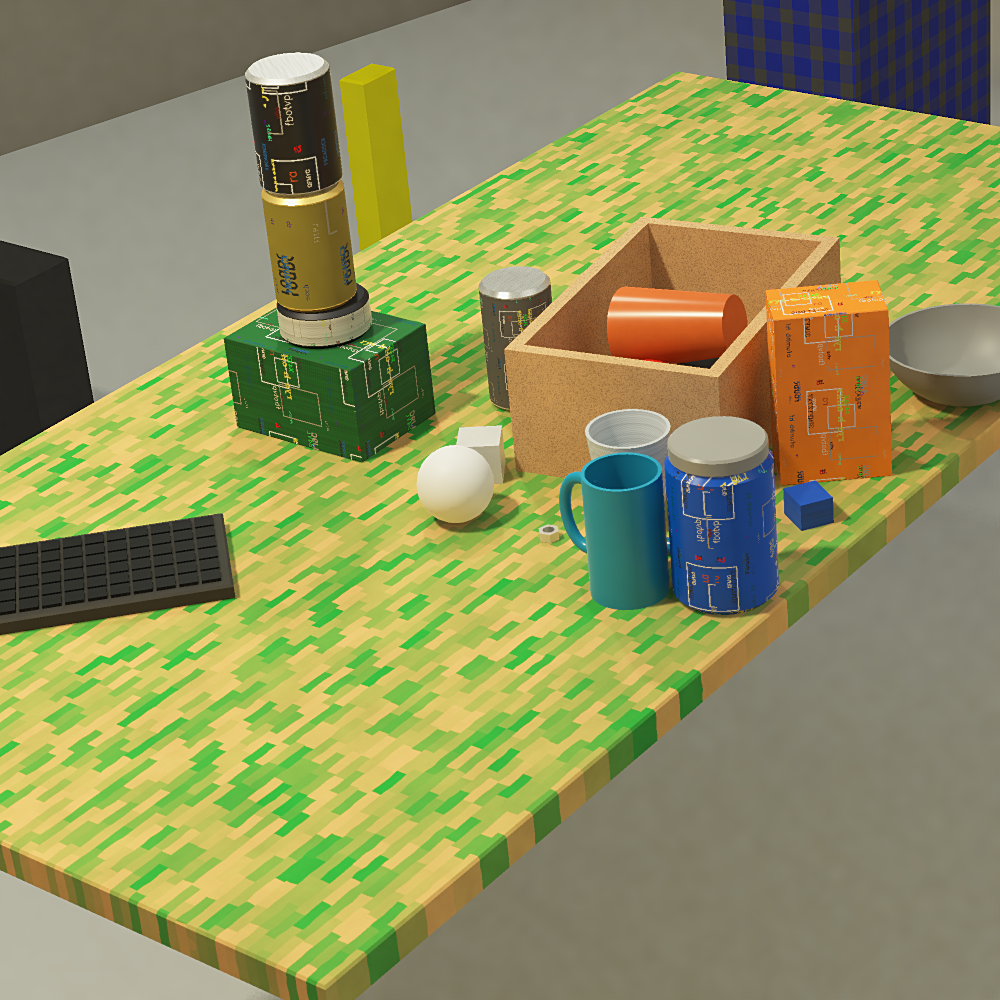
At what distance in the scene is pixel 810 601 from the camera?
7.177 ft

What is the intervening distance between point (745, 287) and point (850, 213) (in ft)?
1.116

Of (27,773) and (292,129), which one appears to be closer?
(27,773)

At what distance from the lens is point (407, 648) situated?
2140 mm

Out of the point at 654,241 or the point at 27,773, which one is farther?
the point at 654,241

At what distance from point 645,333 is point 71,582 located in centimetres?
54.9

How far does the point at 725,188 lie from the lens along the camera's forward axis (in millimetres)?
2916

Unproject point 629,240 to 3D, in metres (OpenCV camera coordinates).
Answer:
(0.121, -0.243, 2.514)

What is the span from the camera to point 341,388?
94.43 inches

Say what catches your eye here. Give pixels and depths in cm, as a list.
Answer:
- block (808, 505): 223.9 cm
- ball (455, 484): 227.1 cm

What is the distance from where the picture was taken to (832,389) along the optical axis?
2.276 meters

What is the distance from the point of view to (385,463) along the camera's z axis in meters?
2.422

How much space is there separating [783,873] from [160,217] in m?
2.434

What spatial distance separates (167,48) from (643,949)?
314.0 cm

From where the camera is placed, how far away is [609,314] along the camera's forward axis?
7.838 feet

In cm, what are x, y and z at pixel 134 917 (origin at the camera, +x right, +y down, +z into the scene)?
(-25.7, 29.3, 188.4)

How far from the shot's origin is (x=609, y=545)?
2.136 meters

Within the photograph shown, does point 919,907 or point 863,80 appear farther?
point 863,80
